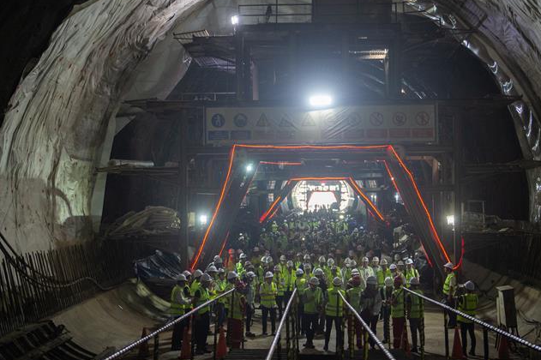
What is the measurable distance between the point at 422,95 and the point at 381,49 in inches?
276

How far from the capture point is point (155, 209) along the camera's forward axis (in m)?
19.4

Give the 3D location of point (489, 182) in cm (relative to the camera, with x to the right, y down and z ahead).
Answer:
(824, 9, 2187)

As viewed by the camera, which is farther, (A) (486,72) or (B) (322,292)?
(A) (486,72)

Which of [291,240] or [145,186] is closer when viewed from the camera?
[145,186]

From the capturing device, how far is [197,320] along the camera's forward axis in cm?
1386

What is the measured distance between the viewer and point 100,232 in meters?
18.1

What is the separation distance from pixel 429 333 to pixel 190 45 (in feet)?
37.0

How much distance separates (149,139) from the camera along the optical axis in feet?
75.7

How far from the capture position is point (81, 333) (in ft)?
44.0

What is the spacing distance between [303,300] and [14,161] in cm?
726

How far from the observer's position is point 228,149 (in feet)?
56.7

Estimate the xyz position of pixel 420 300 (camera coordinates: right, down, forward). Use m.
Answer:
(3.09, 2.48, 12.17)

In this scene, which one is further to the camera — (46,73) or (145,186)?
(145,186)

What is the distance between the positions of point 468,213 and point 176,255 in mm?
11020

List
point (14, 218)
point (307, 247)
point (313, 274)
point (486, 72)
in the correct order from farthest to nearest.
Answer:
1. point (307, 247)
2. point (486, 72)
3. point (313, 274)
4. point (14, 218)

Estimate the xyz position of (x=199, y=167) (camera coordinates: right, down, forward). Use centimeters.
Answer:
(-272, -48, 2295)

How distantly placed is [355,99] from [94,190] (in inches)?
322

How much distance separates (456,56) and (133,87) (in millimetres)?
12259

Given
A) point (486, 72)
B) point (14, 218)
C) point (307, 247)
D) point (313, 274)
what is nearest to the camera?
point (14, 218)

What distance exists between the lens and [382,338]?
15517mm

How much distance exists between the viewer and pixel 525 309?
604 inches

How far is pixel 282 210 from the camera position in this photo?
197ft
